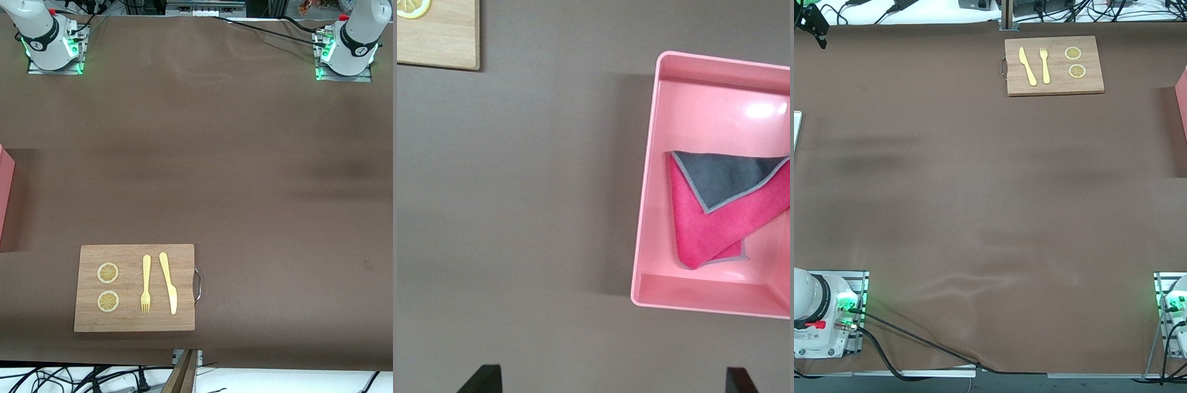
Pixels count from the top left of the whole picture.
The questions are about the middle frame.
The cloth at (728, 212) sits 44.3 cm from the gripper's fingertips.
